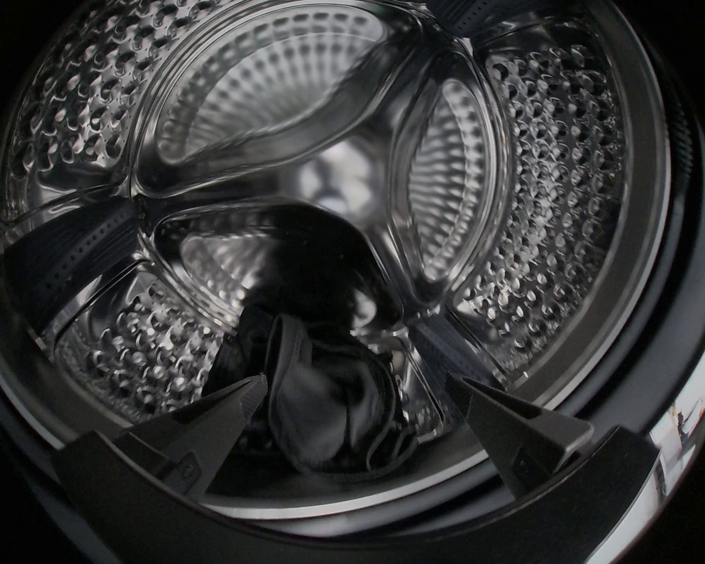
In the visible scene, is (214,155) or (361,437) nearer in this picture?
(361,437)

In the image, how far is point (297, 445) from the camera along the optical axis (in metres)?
0.101

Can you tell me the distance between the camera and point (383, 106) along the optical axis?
14.0 cm

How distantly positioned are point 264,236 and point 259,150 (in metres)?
0.090

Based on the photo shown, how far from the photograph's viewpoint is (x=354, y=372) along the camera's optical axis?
0.144 m

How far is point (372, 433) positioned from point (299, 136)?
25.3 centimetres

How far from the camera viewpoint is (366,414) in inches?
4.90

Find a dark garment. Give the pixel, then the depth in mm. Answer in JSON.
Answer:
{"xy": [331, 419], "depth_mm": 118}

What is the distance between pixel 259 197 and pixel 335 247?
0.098 metres

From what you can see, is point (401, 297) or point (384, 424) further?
point (401, 297)

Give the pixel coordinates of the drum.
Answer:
(558, 184)

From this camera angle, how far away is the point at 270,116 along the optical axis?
0.437ft

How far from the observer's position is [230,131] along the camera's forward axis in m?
0.134

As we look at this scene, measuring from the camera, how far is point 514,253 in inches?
9.63

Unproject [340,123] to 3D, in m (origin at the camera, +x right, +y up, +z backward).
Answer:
(-0.011, 0.143, -0.142)

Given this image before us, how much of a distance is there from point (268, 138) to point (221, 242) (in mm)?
124

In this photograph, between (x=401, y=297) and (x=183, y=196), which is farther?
(x=401, y=297)

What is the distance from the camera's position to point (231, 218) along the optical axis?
177 mm

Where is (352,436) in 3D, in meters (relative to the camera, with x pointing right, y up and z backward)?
(0.001, -0.113, -0.115)
